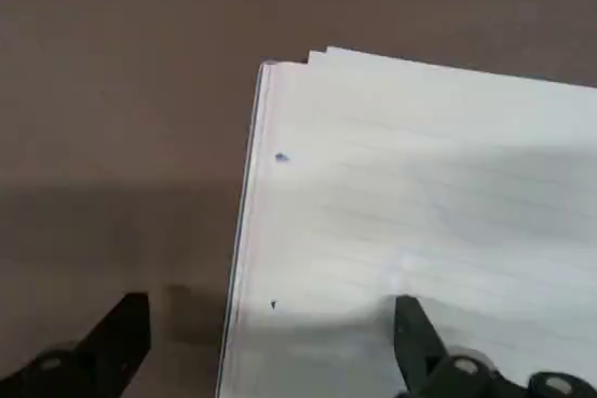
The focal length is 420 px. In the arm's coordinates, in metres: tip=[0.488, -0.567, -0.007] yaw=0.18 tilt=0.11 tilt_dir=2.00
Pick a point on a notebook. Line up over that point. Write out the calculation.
Notebook: pixel (436, 215)
Spot straight below the gripper: (274, 301)
Offset right in the picture ≈ 0.057 m
Offset up in the picture ≈ 0.034 m
Picture right, in the arm's axes = (cos(yaw), sin(yaw)) = (cos(0.18), sin(0.18)) = (0.984, 0.179)
Picture up, in the arm's axes = (-sin(yaw), cos(yaw)) = (-0.179, 0.984)
Move = offset right × picture right + offset up × picture up = 0.057 × (0.984, 0.179) + 0.034 × (-0.179, 0.984) = (0.050, 0.044) m
New position = tip + move = (0.488, -0.567) + (0.050, 0.044) = (0.538, -0.523) m
Length of the move = √(0.050² + 0.044²) = 0.067 m
Already lined up (within 0.02 m)? 0.067 ≥ 0.02, so no
